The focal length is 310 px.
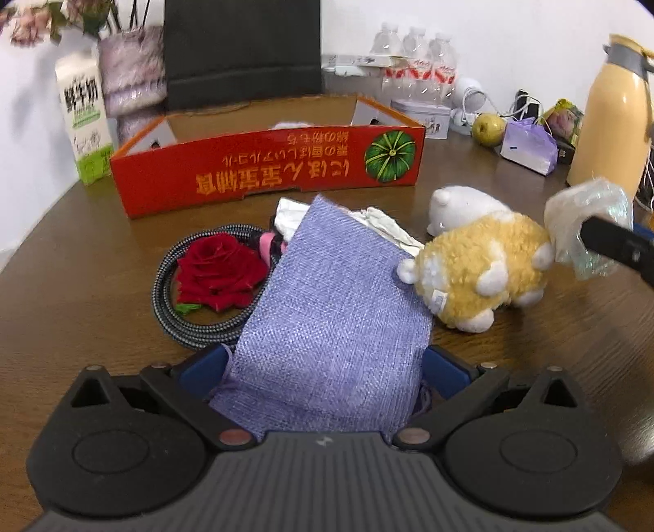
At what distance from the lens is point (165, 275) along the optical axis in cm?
17.4

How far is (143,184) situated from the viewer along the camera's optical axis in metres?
0.254

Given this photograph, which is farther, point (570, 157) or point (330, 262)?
point (570, 157)

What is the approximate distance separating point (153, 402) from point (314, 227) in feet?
0.409

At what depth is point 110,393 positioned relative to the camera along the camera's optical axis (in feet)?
0.219

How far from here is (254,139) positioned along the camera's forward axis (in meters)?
0.256

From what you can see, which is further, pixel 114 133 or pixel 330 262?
pixel 114 133

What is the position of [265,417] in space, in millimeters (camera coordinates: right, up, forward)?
(-27, -65, 125)

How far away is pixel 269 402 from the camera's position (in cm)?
12.9

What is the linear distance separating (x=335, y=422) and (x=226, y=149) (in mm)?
243

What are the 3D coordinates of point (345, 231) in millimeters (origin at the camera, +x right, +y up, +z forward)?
(12, 24, 176)

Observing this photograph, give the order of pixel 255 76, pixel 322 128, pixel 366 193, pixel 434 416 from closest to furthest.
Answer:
pixel 434 416 < pixel 322 128 < pixel 366 193 < pixel 255 76

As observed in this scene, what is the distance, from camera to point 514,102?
0.606 meters

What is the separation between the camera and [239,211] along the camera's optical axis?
0.278m

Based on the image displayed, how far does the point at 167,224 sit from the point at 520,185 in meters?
0.456

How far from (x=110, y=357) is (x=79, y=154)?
1.338 feet

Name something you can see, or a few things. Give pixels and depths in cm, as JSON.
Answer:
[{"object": "pouch", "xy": [335, 311], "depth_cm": 15.4}, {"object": "table", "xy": [82, 287], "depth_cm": 19.7}, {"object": "box", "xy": [266, 172], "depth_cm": 28.2}]

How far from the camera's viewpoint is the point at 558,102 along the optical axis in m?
0.521
